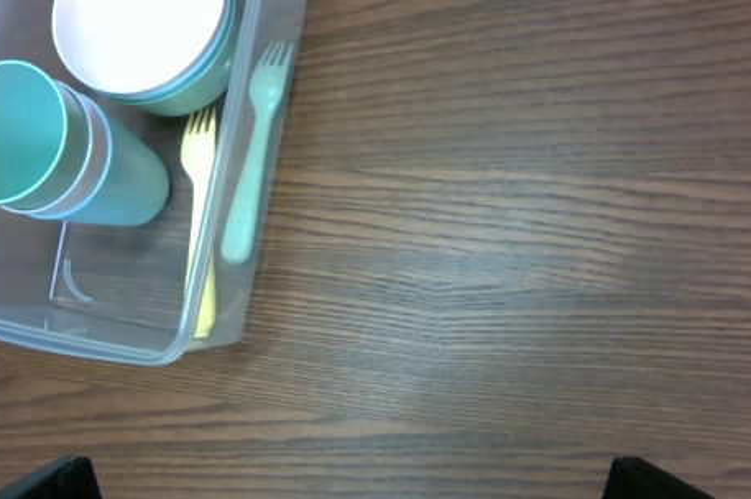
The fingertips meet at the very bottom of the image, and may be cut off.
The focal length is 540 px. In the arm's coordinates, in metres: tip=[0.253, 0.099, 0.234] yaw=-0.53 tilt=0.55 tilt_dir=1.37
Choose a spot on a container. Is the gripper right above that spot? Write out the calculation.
Container: at (81, 289)
Where the gripper would land: (420, 384)
Offset right in the image ~ -0.249 m
Offset up in the image ~ 0.064 m
Image right, in the arm's axes = (cos(yaw), sin(yaw)) = (cos(-0.53), sin(-0.53)) = (0.863, -0.506)
Image up, in the arm's axes = (-sin(yaw), cos(yaw)) = (0.506, 0.863)
Move = offset right * image right + offset up * image up = -0.249 * (0.863, -0.506) + 0.064 * (0.506, 0.863) = (-0.183, 0.181) m
New position = tip + move = (0.253, 0.099) + (-0.183, 0.181) = (0.070, 0.280) m
Length of the move = sqrt((-0.183)**2 + 0.181**2) = 0.257 m
Lined up (within 0.02 m)? 0.257 >= 0.02, so no
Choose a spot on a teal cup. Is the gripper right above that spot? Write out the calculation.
Teal cup: at (12, 132)
Where the gripper would land: (420, 384)
Offset right in the image ~ -0.227 m
Offset up in the image ~ 0.146 m
Image right, in the arm's axes = (cos(yaw), sin(yaw)) = (cos(-0.53), sin(-0.53)) = (0.863, -0.506)
Image up, in the arm's axes = (-sin(yaw), cos(yaw)) = (0.506, 0.863)
Move = offset right * image right + offset up * image up = -0.227 * (0.863, -0.506) + 0.146 * (0.506, 0.863) = (-0.122, 0.241) m
New position = tip + move = (0.253, 0.099) + (-0.122, 0.241) = (0.131, 0.340) m
Length of the move = sqrt((-0.122)**2 + 0.241**2) = 0.270 m
Lined up (within 0.02 m)? 0.270 >= 0.02, so no
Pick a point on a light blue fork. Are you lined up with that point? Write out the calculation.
Light blue fork: at (268, 84)
Where the gripper would land: (420, 384)
Offset right in the image ~ -0.084 m
Offset up in the image ~ 0.178 m
Image right, in the arm's axes = (cos(yaw), sin(yaw)) = (cos(-0.53), sin(-0.53)) = (0.863, -0.506)
Image up, in the arm's axes = (-sin(yaw), cos(yaw)) = (0.506, 0.863)
Move = offset right * image right + offset up * image up = -0.084 * (0.863, -0.506) + 0.178 * (0.506, 0.863) = (0.018, 0.196) m
New position = tip + move = (0.253, 0.099) + (0.018, 0.196) = (0.271, 0.295) m
Length of the move = sqrt(0.018**2 + 0.196**2) = 0.197 m
Lined up (within 0.02 m)? 0.197 >= 0.02, so no
